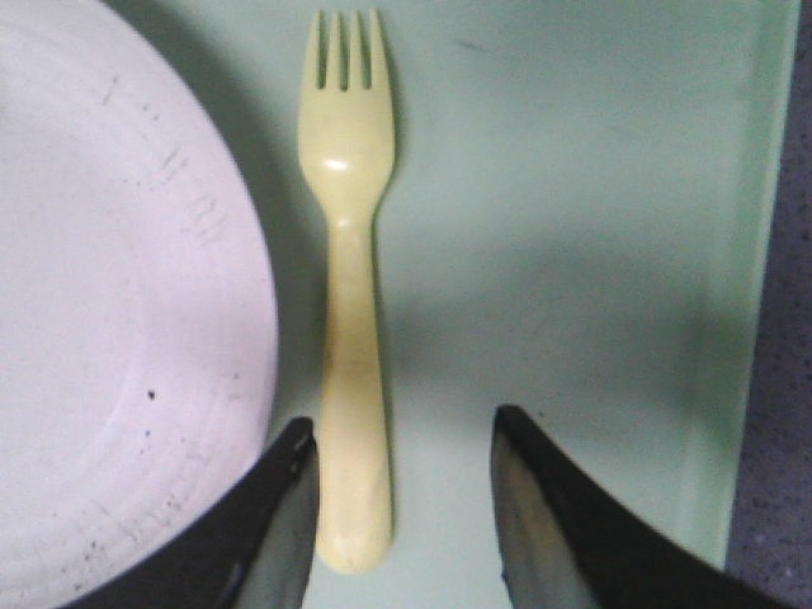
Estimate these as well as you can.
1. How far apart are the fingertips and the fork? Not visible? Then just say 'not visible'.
About 7.0 centimeters
